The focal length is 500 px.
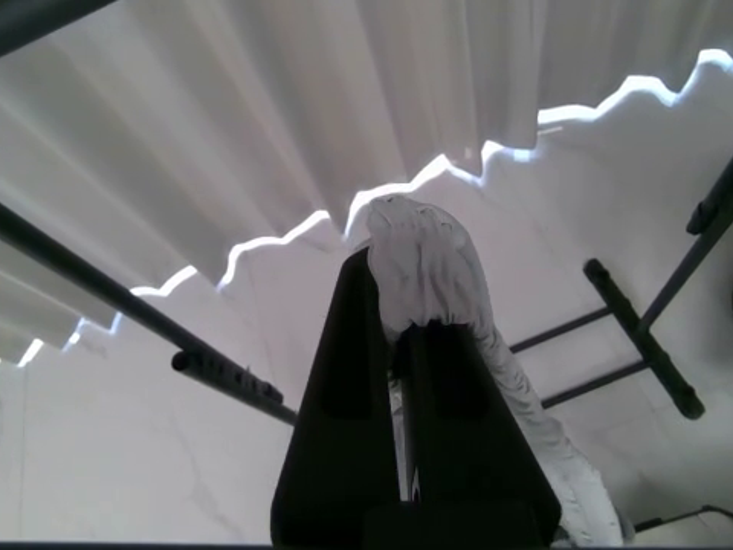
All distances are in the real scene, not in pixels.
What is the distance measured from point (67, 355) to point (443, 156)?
131.2 centimetres

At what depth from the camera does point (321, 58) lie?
104.6 cm

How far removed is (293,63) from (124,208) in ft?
1.74

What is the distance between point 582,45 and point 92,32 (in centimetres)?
108.8

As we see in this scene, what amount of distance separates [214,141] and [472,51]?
0.62 meters

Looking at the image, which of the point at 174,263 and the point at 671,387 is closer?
the point at 671,387

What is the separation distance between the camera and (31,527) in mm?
1296

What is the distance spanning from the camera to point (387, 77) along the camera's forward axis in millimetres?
1132

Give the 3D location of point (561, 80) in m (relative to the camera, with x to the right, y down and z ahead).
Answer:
(0.509, -0.511, 1.318)

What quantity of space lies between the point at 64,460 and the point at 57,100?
101.2cm

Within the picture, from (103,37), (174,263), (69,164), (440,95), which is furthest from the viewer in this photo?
(174,263)

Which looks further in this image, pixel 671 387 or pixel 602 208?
pixel 602 208

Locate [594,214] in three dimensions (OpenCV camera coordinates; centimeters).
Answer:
(59.9, -15.9, 132.7)

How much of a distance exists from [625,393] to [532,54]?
2.618ft

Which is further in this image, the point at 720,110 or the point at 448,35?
the point at 720,110

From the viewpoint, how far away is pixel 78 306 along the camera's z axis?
1416mm

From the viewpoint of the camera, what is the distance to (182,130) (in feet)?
3.54

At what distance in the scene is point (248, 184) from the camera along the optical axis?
128.6cm

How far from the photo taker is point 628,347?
45.73 inches

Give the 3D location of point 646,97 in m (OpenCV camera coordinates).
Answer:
(0.798, -0.508, 1.443)

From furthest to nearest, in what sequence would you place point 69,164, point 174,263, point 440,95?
1. point 174,263
2. point 440,95
3. point 69,164

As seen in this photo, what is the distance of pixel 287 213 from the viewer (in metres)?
1.45

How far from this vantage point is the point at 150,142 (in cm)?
108.4
